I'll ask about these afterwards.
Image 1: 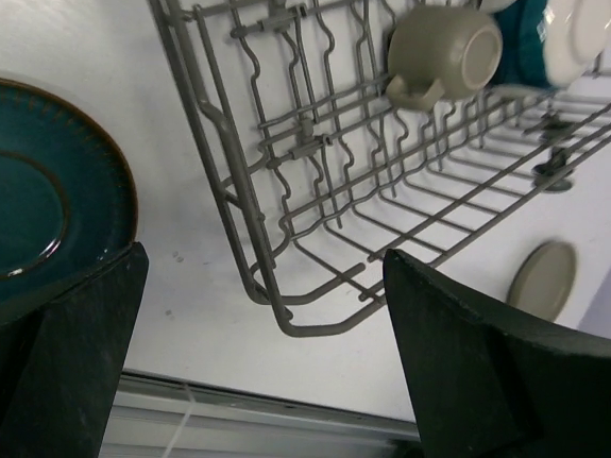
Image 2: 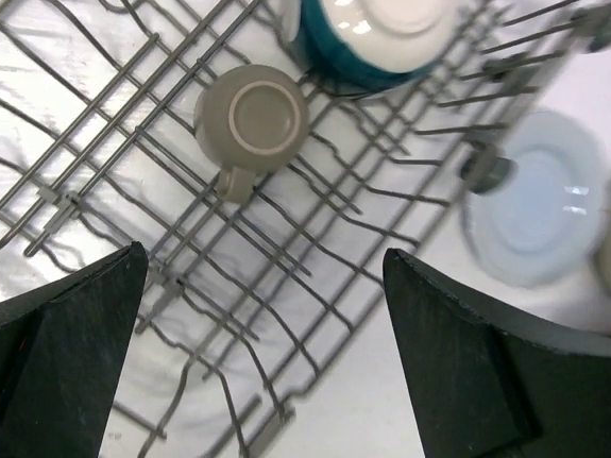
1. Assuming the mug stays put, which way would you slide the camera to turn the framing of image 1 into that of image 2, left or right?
right
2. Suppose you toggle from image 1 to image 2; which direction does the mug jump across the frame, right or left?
left
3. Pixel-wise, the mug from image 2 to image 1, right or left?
right
